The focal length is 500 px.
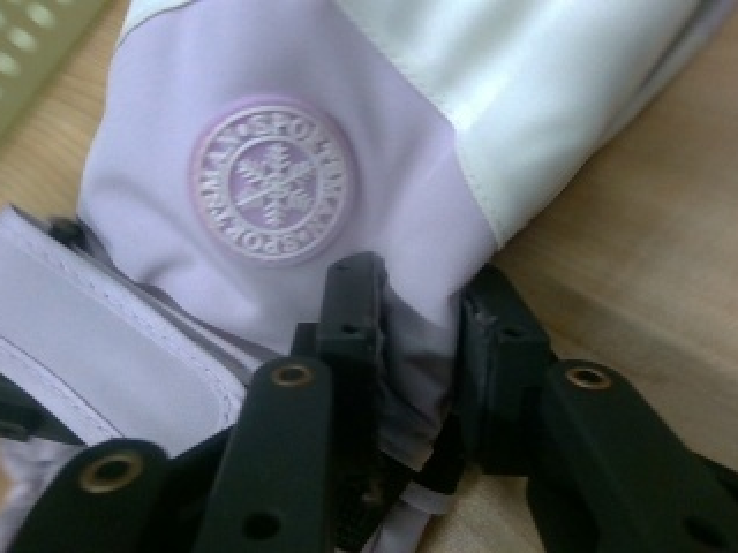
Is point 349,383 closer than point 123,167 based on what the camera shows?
Yes

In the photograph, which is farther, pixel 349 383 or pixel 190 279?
pixel 190 279

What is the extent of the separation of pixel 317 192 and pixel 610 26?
2.26 inches

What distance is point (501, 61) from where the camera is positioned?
0.286 feet

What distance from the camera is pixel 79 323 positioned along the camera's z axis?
0.10 metres

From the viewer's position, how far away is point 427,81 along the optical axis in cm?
9.0

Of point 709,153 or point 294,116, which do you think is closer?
point 294,116

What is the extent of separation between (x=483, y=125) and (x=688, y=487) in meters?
0.06

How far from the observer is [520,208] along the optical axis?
0.291ft

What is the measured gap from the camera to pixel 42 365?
9.9 cm

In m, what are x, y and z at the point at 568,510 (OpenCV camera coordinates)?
(0.025, 0.030, 0.064)

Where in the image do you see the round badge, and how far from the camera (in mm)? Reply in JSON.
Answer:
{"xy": [273, 180], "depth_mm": 93}

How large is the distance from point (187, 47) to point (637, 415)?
9.5cm

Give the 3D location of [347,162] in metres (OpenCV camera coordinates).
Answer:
(-0.004, -0.021, 0.092)

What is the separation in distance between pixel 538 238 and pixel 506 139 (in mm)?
47

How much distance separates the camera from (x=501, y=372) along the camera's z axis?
0.08 metres

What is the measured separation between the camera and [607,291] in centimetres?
11.6

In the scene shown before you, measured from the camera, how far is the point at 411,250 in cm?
9.1
